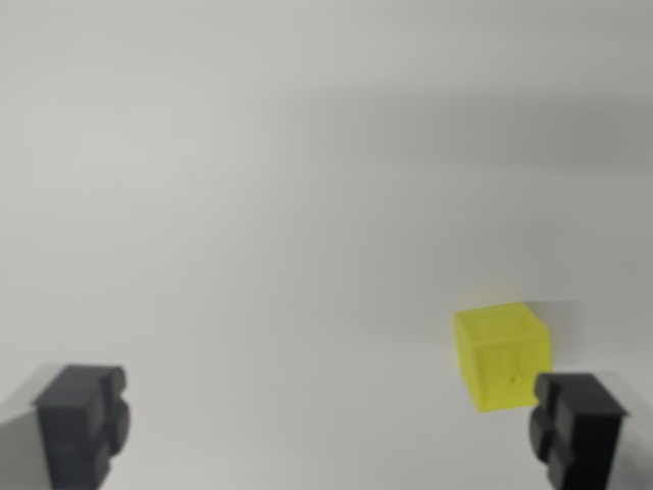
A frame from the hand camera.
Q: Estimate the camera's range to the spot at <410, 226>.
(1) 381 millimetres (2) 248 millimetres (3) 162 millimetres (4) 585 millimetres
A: (1)
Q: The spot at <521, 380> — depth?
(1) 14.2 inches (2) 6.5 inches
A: (1)
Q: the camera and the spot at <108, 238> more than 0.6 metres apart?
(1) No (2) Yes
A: (1)
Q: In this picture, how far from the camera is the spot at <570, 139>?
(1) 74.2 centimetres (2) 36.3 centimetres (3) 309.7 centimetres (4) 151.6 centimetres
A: (2)
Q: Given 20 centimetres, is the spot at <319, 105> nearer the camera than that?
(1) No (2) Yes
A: (1)
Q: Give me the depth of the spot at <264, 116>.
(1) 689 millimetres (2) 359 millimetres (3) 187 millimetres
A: (2)
